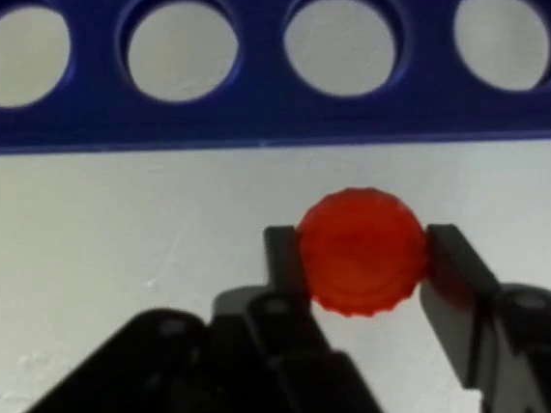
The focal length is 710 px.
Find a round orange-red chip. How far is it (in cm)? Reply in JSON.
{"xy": [360, 231], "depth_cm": 15.9}
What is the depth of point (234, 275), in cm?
29.5
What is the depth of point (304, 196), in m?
0.300
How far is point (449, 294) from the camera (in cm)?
14.8
